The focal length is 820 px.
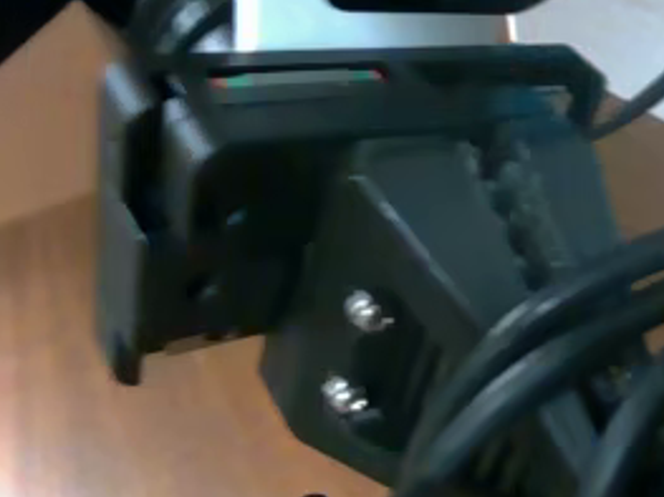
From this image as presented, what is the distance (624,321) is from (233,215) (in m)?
0.062

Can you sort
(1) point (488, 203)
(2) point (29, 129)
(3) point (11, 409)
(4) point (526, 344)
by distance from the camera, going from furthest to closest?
(2) point (29, 129), (3) point (11, 409), (1) point (488, 203), (4) point (526, 344)

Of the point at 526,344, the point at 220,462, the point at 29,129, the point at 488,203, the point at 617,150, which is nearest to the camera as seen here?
the point at 526,344

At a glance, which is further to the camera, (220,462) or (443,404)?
(220,462)

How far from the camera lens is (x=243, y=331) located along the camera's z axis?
0.156m

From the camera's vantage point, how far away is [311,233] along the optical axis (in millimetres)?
139

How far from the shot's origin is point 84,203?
974 mm

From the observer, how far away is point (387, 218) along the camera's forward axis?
0.123m

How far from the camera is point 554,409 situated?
11.1 cm

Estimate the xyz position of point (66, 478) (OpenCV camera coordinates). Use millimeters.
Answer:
(-183, 164, 632)

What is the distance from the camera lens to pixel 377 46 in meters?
0.151

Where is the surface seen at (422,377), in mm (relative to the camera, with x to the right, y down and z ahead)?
(16, 22, 138)

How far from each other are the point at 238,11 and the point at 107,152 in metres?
0.033

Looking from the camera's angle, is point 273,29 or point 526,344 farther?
point 273,29

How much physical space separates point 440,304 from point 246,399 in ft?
1.787

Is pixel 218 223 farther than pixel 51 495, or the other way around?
pixel 51 495

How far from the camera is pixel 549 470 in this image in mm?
114

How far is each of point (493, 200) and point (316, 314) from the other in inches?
1.45

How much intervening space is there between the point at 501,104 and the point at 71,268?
771 mm

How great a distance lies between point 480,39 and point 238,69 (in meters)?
0.051

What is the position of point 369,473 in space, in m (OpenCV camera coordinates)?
(0.007, 0.040, 0.149)

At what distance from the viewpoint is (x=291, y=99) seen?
13.3 cm

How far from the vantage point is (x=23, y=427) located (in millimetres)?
689
